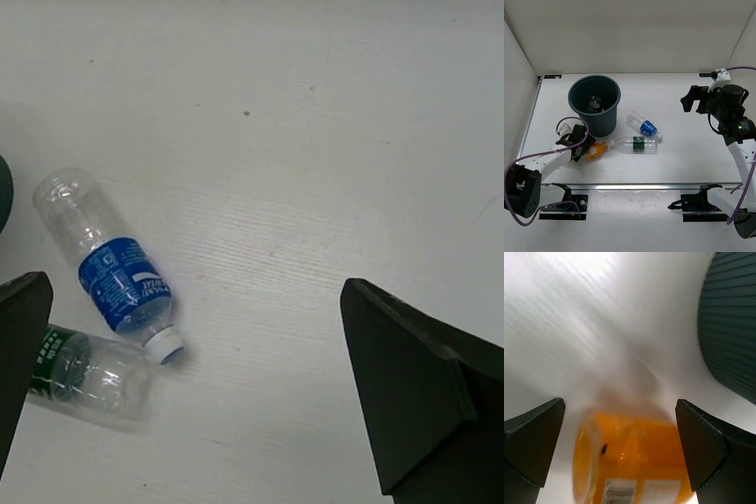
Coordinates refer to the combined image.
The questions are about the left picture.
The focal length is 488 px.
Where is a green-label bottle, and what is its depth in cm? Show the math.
Location: (78, 371)
Endpoints: (84, 408), (101, 338)
Size in the image = sqrt((101 - 84)^2 + (408 - 338)^2) = 72 px
Physical size ≈ 5.9 cm
Depth = focal length * physical size / size in the image = 488 * 5.9 / 72 = 40.0 cm
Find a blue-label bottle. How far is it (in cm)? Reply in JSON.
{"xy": [117, 272], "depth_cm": 42.5}
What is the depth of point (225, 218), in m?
0.488
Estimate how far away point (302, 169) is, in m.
0.490
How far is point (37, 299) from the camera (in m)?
0.143
